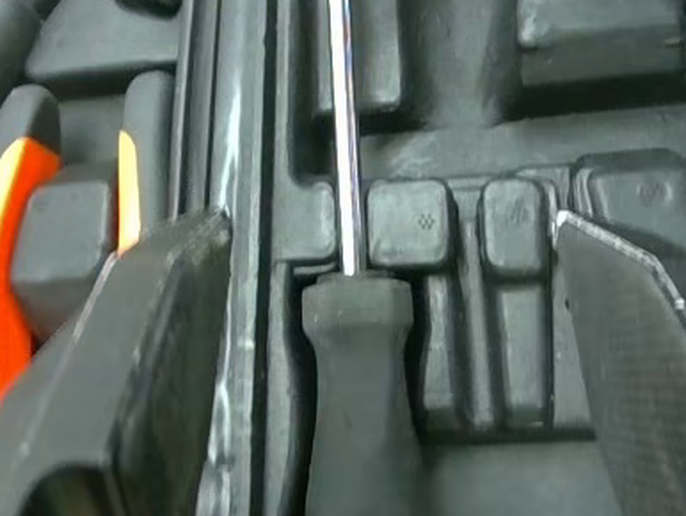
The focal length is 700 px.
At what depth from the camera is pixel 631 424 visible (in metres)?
0.08

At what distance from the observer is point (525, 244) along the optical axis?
12.8 cm

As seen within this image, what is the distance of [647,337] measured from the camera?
72 mm

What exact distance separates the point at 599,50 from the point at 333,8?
59 millimetres

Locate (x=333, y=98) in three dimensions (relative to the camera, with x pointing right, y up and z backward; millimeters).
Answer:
(-2, 35, -150)

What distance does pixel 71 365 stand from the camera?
0.06 metres

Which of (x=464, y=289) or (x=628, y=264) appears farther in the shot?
(x=464, y=289)

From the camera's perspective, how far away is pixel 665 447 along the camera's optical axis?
0.07 metres

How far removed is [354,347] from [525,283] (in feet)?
0.11

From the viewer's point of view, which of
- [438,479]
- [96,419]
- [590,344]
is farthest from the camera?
[438,479]

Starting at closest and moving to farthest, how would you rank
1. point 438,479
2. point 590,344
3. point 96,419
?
point 96,419 < point 590,344 < point 438,479

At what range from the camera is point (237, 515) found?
0.12m

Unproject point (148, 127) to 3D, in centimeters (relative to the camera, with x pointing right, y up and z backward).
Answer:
(-4.2, 2.8, -15.0)

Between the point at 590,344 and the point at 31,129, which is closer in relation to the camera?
the point at 590,344

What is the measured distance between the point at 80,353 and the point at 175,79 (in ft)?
0.34

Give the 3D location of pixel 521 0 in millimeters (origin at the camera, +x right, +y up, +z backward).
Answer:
(36, 52, -135)

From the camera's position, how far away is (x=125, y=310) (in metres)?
0.07

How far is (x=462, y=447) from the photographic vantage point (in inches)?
5.17

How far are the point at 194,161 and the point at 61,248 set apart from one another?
34mm

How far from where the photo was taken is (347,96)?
0.15m

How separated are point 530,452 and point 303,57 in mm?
93

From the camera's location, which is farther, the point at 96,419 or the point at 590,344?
the point at 590,344

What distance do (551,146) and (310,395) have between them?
7.2 cm
